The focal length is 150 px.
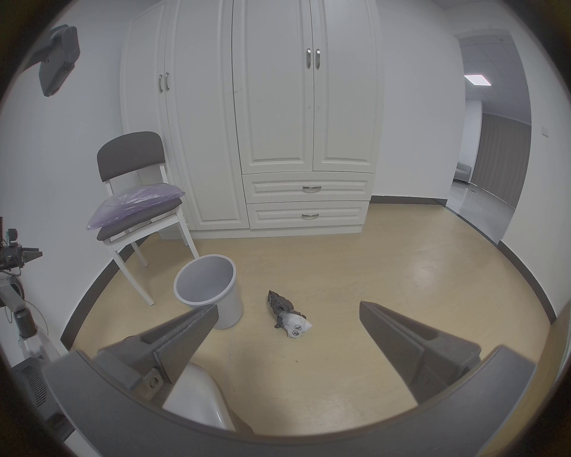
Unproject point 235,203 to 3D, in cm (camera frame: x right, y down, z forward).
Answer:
(-30.3, -15.8, 91.9)

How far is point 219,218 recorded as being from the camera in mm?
975

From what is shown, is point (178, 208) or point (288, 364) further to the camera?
point (178, 208)

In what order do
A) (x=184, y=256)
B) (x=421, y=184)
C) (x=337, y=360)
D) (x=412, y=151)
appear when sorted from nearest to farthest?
1. (x=337, y=360)
2. (x=184, y=256)
3. (x=412, y=151)
4. (x=421, y=184)

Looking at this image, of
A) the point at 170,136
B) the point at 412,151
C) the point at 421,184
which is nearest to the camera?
the point at 170,136

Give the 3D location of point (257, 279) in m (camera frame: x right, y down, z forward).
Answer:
(-0.142, 0.259, 0.760)

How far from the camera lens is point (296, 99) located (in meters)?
0.62

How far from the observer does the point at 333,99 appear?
0.62 metres

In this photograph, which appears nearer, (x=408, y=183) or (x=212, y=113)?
(x=212, y=113)

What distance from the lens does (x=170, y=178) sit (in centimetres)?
79.9

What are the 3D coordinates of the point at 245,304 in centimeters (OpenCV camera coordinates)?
(-18.0, 33.8, 64.2)

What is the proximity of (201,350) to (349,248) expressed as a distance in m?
0.95

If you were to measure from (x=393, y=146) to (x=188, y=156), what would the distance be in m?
1.72

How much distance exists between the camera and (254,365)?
423 millimetres

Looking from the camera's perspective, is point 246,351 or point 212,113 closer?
point 246,351

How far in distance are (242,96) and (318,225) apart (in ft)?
2.87

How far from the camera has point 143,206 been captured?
463 mm

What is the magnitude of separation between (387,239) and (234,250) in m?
1.08

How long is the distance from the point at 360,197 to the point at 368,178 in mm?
131

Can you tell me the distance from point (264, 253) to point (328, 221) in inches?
18.35

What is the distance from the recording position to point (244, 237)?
107.7cm

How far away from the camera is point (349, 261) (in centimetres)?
84.6

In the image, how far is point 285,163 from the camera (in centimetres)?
80.0
